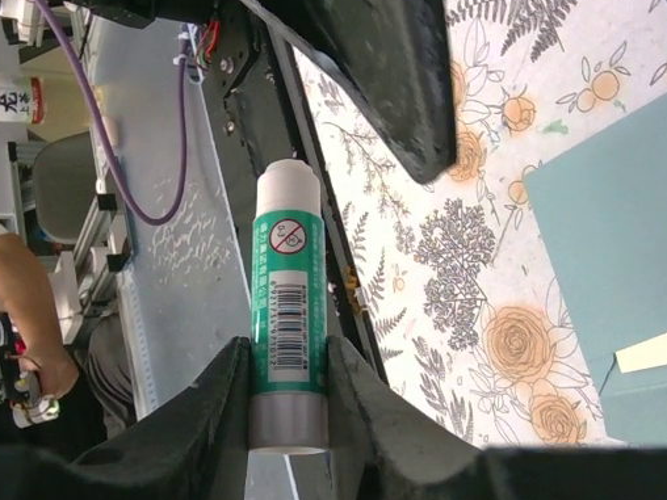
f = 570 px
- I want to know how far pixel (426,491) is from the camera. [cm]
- 4.1 centimetres.
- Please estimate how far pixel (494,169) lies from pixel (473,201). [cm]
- 2.1 centimetres.
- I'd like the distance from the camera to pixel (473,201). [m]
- 0.318 metres.
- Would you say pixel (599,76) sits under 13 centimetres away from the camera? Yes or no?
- No.
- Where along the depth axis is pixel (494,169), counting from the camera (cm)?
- 30.7 centimetres.
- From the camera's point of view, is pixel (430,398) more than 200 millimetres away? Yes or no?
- Yes.
